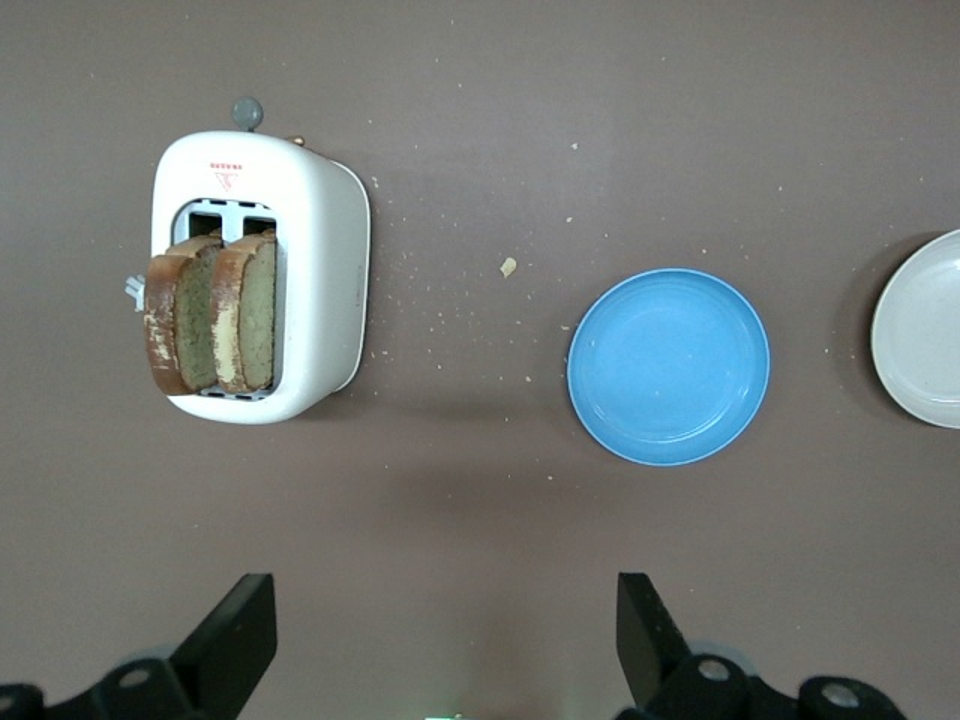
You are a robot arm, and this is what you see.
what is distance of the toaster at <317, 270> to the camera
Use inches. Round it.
17in
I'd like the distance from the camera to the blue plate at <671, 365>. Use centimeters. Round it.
59cm
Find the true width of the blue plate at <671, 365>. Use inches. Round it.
8in
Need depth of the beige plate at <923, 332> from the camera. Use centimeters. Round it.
57cm
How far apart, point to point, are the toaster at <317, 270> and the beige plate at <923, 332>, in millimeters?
572mm
